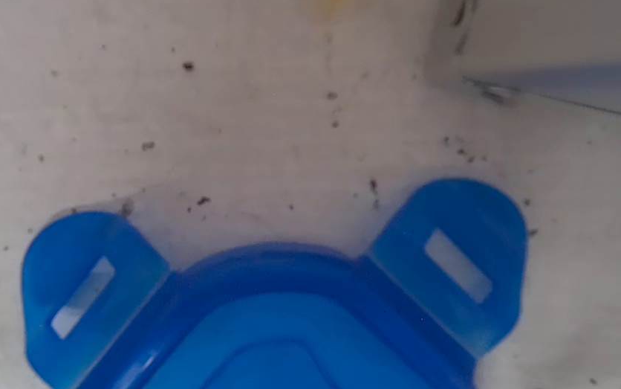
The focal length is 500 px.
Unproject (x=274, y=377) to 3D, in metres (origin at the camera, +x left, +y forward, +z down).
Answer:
(0.008, 0.103, 0.036)

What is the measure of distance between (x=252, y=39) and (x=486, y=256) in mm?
63

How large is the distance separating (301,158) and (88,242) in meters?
0.05

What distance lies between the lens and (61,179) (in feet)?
0.32

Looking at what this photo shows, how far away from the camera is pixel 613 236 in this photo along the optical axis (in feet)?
0.37

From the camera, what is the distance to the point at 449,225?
10.6 cm

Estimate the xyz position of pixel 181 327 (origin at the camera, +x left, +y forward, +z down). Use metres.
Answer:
(0.027, 0.097, 0.025)

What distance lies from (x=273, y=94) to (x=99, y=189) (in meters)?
0.04

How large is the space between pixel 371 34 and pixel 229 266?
0.164ft

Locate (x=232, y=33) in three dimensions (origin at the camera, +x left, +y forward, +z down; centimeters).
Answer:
(1.6, 9.7, -2.8)

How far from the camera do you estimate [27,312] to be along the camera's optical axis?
0.321 ft

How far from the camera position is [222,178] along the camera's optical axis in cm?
10.2

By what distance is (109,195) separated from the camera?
0.10 meters

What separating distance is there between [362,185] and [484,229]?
1.03 inches

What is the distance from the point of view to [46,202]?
0.10 metres

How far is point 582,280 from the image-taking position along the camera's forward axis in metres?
0.12

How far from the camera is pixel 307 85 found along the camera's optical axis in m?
0.10

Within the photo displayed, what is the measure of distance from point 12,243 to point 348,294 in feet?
0.23
